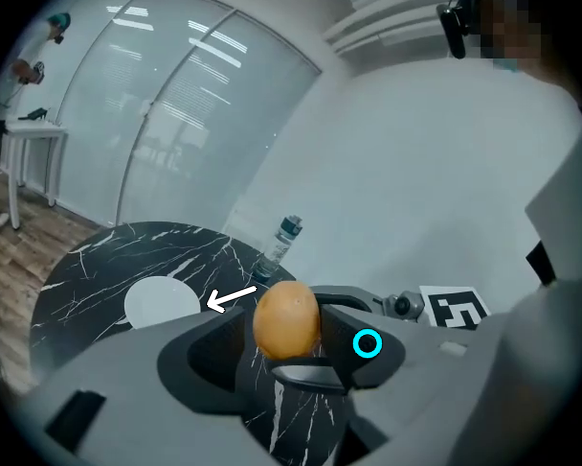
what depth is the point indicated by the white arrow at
~29.8 centimeters.
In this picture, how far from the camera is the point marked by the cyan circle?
~5.7 centimeters.
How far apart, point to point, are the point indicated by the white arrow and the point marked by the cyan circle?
~35.5 centimeters.
